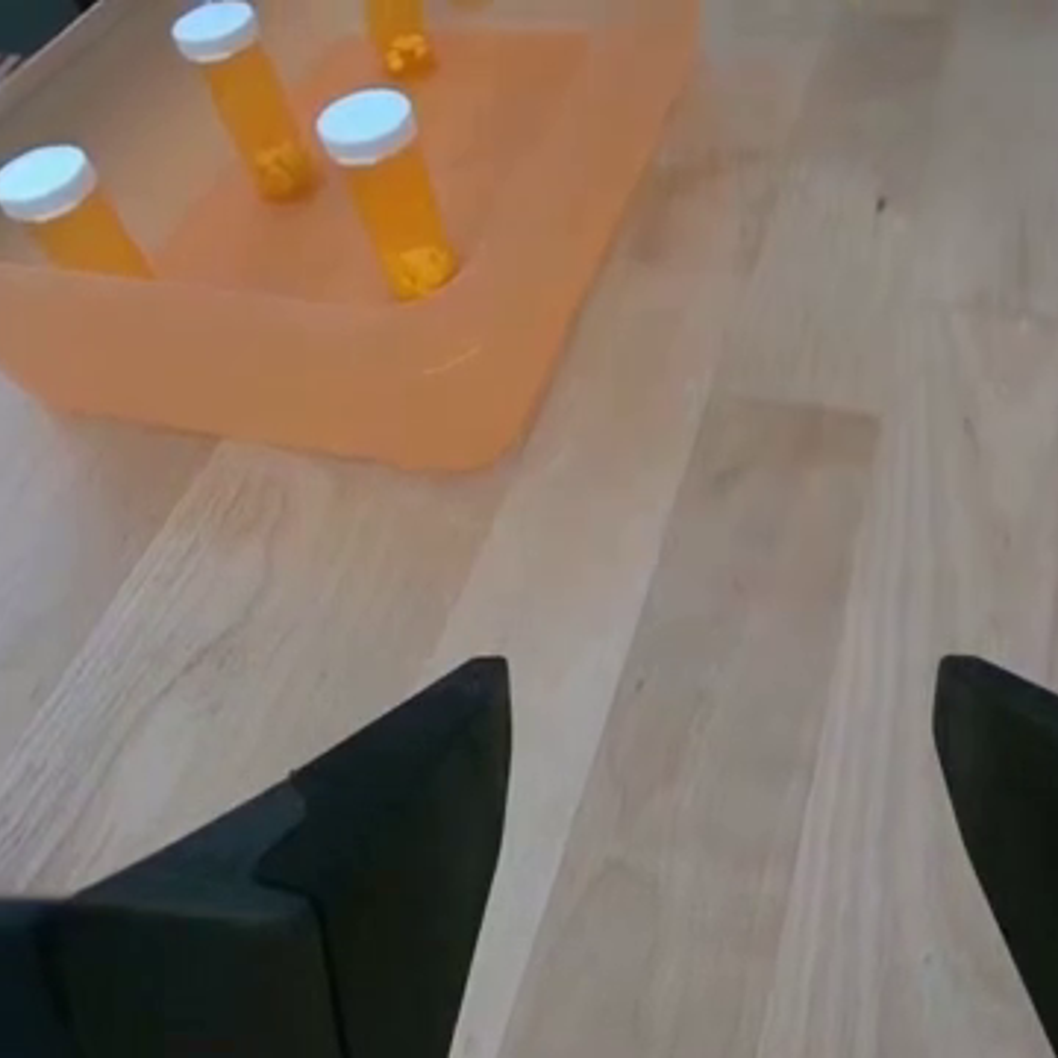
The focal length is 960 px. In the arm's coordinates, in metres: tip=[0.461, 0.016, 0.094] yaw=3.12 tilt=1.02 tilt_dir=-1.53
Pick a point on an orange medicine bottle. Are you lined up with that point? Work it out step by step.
Orange medicine bottle: pixel (362, 127)
Going straight down, the gripper lands at: (744, 944)
Gap right in the image ≈ -0.090 m
Gap up in the image ≈ 0.192 m
Image right, in the arm's axes = (cos(yaw), sin(yaw)) = (cos(3.12), sin(3.12)) = (-1.000, 0.022)
Image up, in the arm's axes = (-sin(yaw), cos(yaw)) = (-0.022, -1.000)
Move = gap right * image right + gap up * image up = -0.090 * (-1.000, 0.022) + 0.192 * (-0.022, -1.000) = (0.086, -0.194) m
Target = tip + move = (0.461, 0.016) + (0.086, -0.194) = (0.547, -0.178) m
Distance to move = sqrt(0.086^2 + (-0.194)^2) = 0.212 m
Lined up (within 0.02 m)? 0.212 >= 0.02, so no
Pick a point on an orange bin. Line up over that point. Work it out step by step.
Orange bin: pixel (260, 348)
Going straight down, the gripper lands at: (744, 944)
Gap right in the image ≈ -0.109 m
Gap up in the image ≈ 0.126 m
Image right, in the arm's axes = (cos(yaw), sin(yaw)) = (cos(3.12), sin(3.12)) = (-1.000, 0.022)
Image up, in the arm's axes = (-sin(yaw), cos(yaw)) = (-0.022, -1.000)
Move = gap right * image right + gap up * image up = -0.109 * (-1.000, 0.022) + 0.126 * (-0.022, -1.000) = (0.106, -0.128) m
Target = tip + move = (0.461, 0.016) + (0.106, -0.128) = (0.567, -0.112) m
Distance to move = sqrt(0.106^2 + (-0.128)^2) = 0.166 m
Lined up to begin with (within 0.02 m)? 0.166 >= 0.02, so no
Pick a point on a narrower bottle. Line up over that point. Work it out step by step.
Narrower bottle: pixel (42, 189)
Going straight down, the gripper lands at: (744, 944)
Gap right in the image ≈ -0.179 m
Gap up in the image ≈ 0.180 m
Image right, in the arm's axes = (cos(yaw), sin(yaw)) = (cos(3.12), sin(3.12)) = (-1.000, 0.022)
Image up, in the arm's axes = (-sin(yaw), cos(yaw)) = (-0.022, -1.000)
Move = gap right * image right + gap up * image up = -0.179 * (-1.000, 0.022) + 0.180 * (-0.022, -1.000) = (0.175, -0.184) m
Target = tip + move = (0.461, 0.016) + (0.175, -0.184) = (0.636, -0.168) m
Distance to move = sqrt(0.175^2 + (-0.184)^2) = 0.254 m
Lined up to begin with (within 0.02 m)? 0.254 >= 0.02, so no
